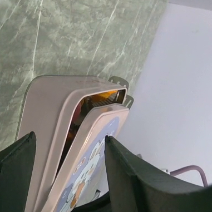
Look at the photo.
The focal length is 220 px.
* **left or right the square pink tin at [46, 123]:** left
